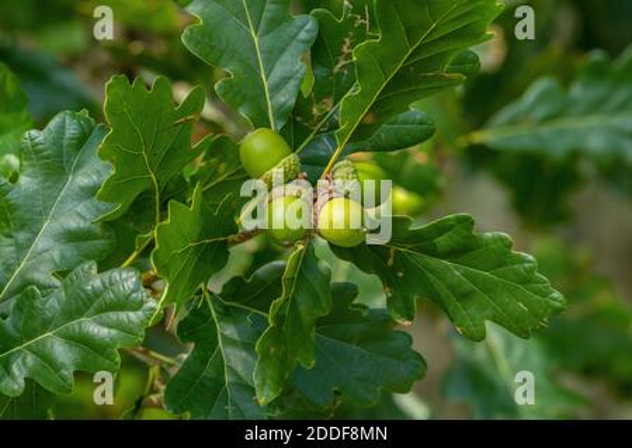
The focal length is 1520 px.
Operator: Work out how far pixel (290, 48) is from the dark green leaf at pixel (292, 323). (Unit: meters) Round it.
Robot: 0.10 m
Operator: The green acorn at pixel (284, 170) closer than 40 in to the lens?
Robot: Yes
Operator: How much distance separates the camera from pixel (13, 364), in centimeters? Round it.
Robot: 50 cm
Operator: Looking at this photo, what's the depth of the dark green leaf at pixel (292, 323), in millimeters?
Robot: 489 mm
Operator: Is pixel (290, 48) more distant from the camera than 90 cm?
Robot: No
